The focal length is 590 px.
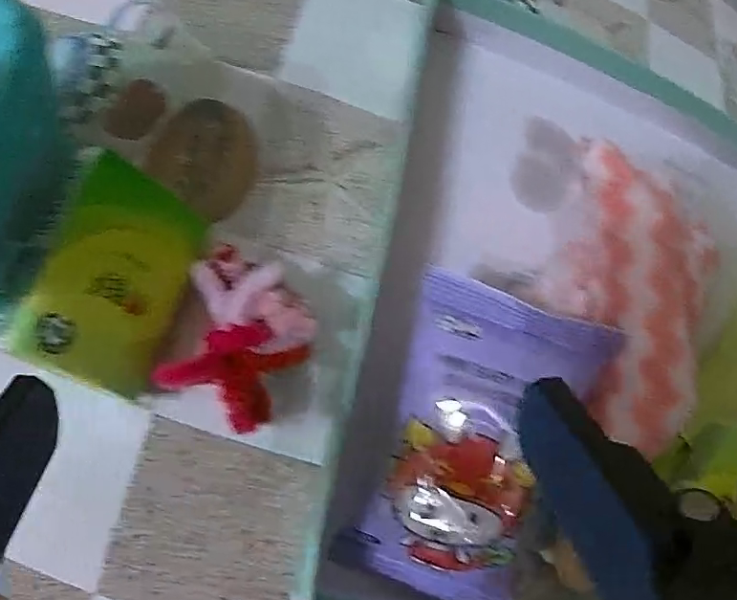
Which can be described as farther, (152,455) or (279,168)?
(279,168)

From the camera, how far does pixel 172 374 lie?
0.535 ft

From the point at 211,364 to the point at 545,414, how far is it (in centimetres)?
10.0

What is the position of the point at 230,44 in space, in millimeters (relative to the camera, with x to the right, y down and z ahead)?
(-53, -100, 211)

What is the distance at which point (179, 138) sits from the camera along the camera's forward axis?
0.649 feet

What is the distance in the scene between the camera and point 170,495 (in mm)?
174

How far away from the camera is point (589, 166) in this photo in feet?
0.59

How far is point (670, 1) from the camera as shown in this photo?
0.979 feet

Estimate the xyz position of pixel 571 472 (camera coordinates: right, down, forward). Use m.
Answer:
(0.036, 0.030, 0.095)

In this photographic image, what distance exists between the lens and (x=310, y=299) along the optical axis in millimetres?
200

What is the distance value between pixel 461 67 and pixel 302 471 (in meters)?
0.17

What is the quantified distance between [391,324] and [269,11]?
5.36 inches

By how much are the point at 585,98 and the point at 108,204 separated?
0.21 metres

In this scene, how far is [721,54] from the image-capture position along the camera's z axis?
30.2 centimetres

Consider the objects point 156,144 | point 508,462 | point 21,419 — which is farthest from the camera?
point 156,144

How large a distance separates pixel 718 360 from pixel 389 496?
0.549 feet

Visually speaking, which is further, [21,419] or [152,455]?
[152,455]

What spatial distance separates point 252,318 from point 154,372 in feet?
0.12

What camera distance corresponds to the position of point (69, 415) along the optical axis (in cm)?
16.9

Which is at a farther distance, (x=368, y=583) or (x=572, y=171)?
(x=572, y=171)

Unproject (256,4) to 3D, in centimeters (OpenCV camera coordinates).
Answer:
(-4.4, -12.2, 21.8)

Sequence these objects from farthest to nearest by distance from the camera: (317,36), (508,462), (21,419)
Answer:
1. (317,36)
2. (508,462)
3. (21,419)

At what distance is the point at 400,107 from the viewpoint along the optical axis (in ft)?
0.74
